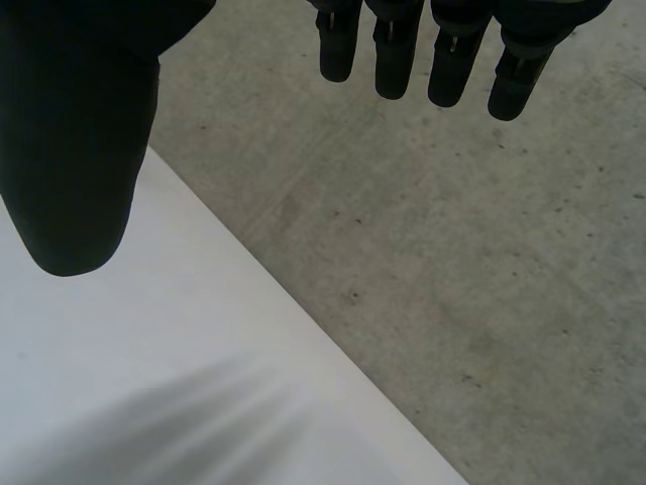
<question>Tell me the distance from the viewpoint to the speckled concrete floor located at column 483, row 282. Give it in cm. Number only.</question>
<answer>57.7</answer>
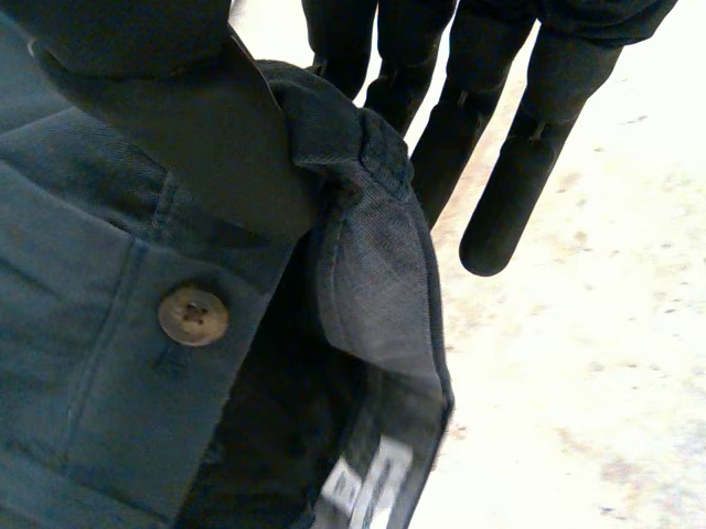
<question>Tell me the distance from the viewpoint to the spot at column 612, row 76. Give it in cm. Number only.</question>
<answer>59.2</answer>
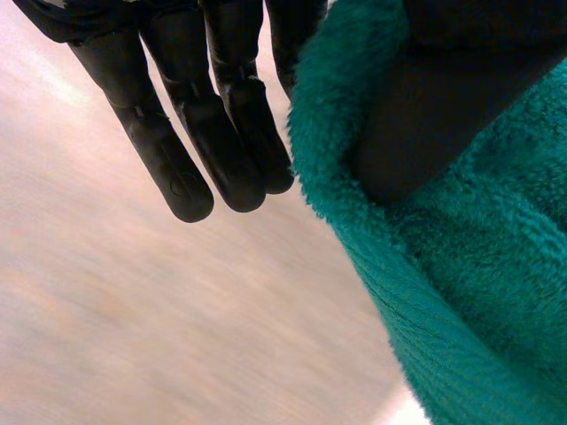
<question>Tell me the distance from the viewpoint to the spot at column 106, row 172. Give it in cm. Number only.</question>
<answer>53.9</answer>
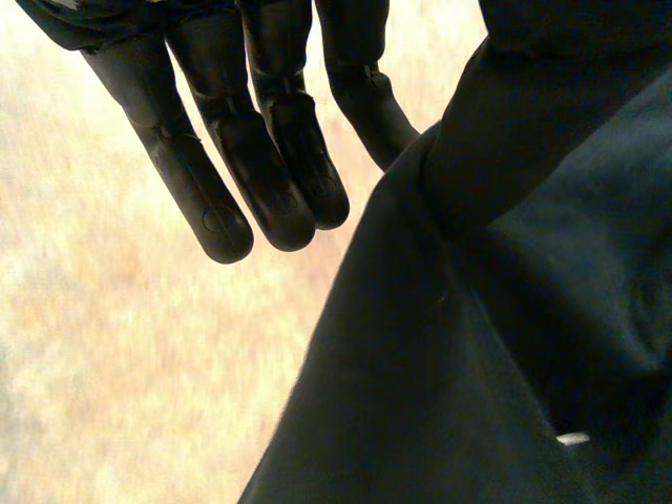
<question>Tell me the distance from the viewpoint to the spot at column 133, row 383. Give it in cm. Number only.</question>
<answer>58.6</answer>
